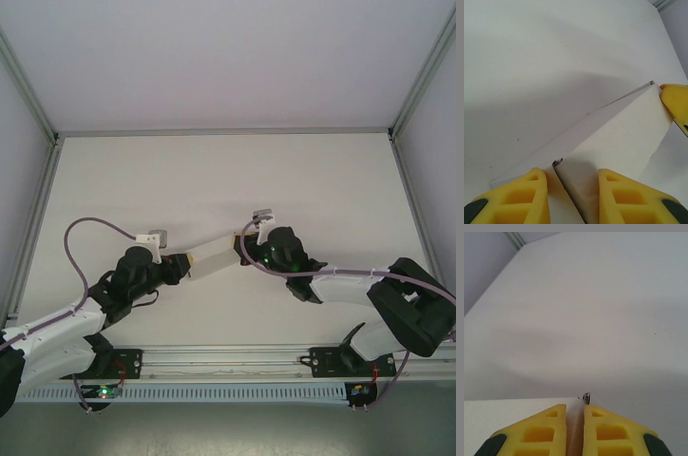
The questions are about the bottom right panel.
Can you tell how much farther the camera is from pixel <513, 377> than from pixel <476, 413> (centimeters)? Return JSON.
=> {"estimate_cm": 14.0}
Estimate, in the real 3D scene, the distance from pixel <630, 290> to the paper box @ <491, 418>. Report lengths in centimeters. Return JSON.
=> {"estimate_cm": 23.1}
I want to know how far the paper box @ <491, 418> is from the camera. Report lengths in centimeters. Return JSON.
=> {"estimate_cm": 13.3}
